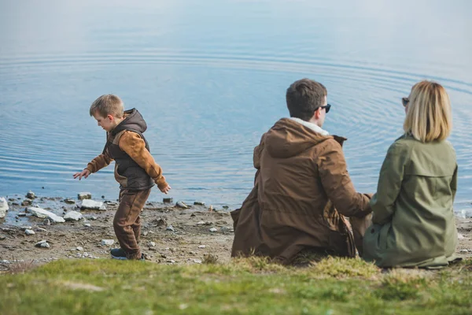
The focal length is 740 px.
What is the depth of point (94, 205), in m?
10.969
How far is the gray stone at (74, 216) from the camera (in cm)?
1033.6
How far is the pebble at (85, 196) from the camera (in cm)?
1168.0
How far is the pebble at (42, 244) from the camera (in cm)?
912.5
